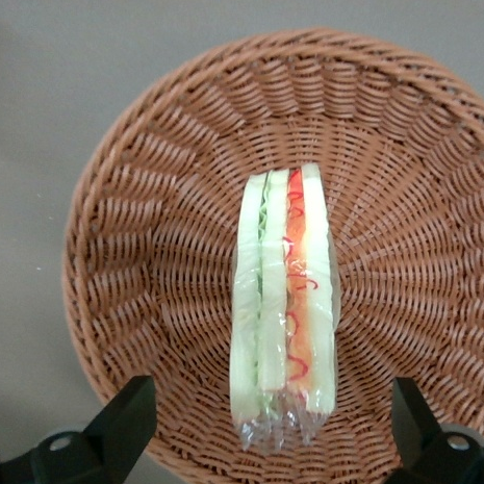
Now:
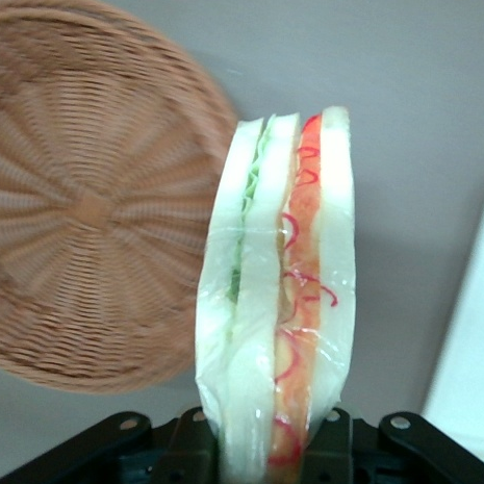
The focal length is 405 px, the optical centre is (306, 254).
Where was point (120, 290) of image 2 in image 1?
hidden
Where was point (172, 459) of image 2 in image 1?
on the gripper
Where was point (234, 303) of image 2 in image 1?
moved
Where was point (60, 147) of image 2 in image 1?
hidden
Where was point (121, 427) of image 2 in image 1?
on the gripper
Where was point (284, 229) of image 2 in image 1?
moved
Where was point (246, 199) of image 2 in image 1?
moved
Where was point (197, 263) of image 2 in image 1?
[407, 363]
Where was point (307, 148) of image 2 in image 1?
moved
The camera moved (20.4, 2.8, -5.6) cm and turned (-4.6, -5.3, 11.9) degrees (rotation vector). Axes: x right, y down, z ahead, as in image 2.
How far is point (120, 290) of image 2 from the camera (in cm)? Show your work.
In image 1: hidden, so can't triangulate
Estimated depth ≈ 35.1 cm
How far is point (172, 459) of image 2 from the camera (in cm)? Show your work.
In image 1: it moves with the camera, so can't triangulate
Estimated depth ≈ 9.1 cm
